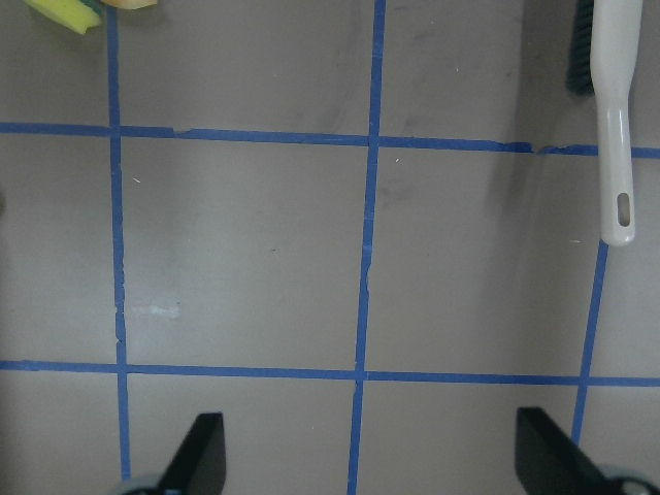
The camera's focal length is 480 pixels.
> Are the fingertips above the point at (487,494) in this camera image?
Yes.
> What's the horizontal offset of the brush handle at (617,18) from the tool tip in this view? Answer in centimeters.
Roughly 22.3 cm to the right.
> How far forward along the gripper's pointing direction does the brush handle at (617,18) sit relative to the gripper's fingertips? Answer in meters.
0.252 m more.
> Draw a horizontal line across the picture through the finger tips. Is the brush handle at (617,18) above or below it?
The brush handle at (617,18) appears above the finger tips in the picture.
